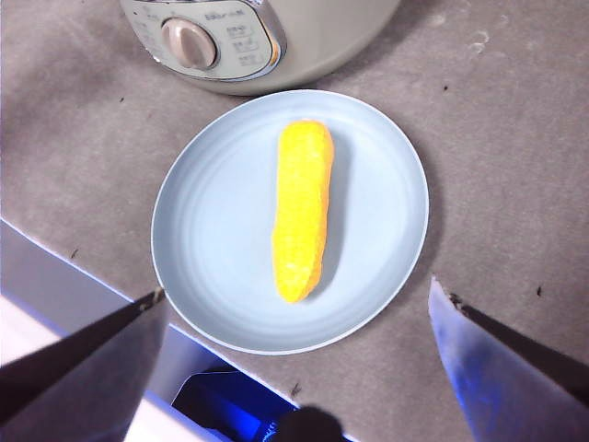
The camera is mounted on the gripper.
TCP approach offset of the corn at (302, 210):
5.6 in
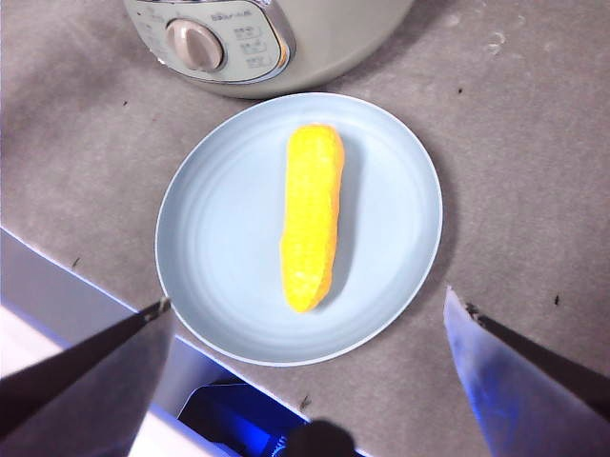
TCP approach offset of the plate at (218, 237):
7.1 in
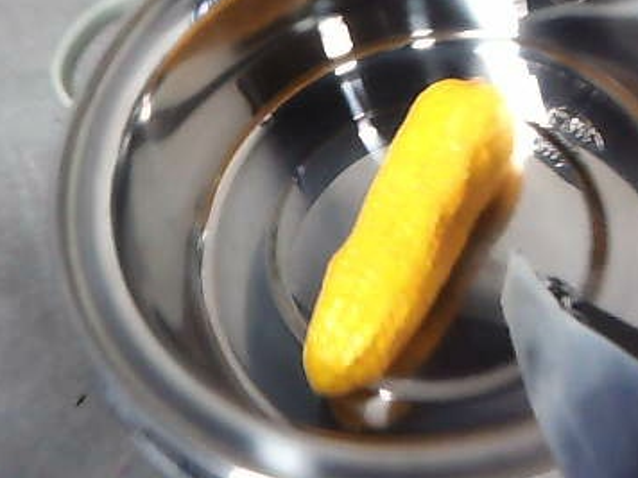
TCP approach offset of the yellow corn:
5.3 in
